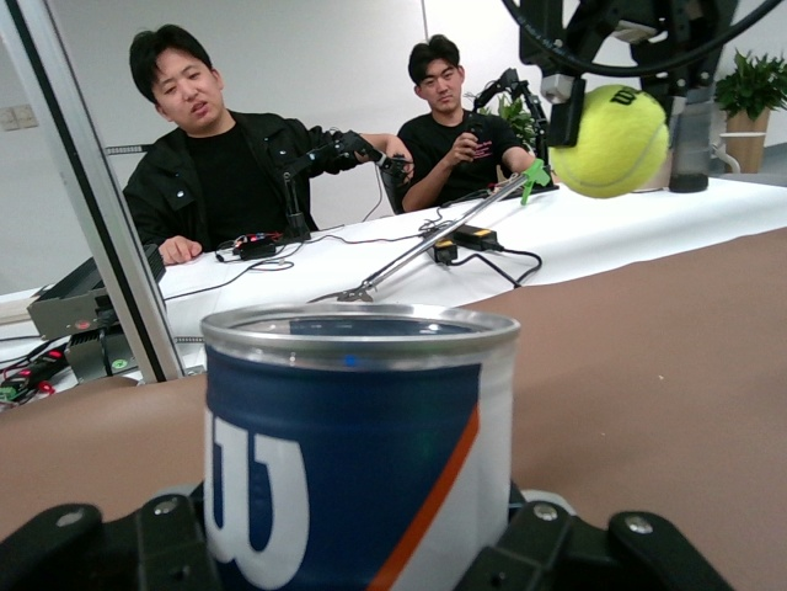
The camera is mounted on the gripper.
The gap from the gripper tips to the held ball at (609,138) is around 30.6 centimetres.
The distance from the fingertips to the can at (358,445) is 8.8 centimetres.
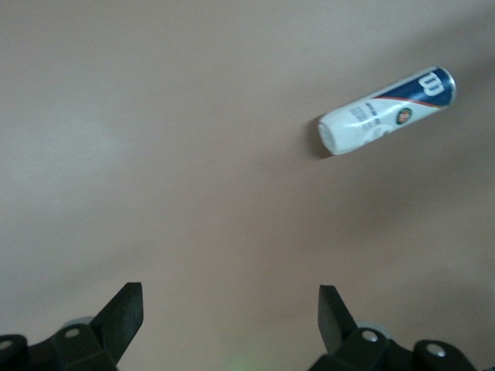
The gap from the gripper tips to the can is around 42.6 centimetres.
